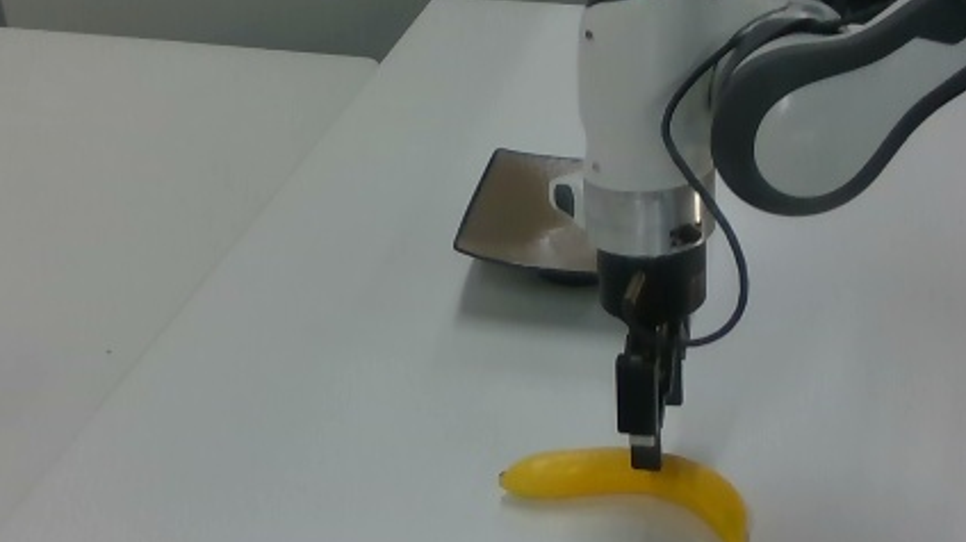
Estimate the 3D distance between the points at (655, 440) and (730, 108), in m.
0.275
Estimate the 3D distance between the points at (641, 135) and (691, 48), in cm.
6.1
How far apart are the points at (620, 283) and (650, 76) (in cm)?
15.3
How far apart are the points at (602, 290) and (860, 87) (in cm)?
25.1
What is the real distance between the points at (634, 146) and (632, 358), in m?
0.147
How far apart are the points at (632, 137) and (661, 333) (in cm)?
15.1
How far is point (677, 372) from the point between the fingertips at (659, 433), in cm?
5.3
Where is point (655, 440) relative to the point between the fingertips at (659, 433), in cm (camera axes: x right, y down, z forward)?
-1.5, 0.3, -5.4
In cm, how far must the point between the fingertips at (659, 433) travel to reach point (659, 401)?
7.5
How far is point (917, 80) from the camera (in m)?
0.779
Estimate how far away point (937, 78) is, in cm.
77.9
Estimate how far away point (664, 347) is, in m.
0.983
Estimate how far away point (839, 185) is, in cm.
80.5
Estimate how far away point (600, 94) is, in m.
0.890
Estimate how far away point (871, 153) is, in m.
0.797
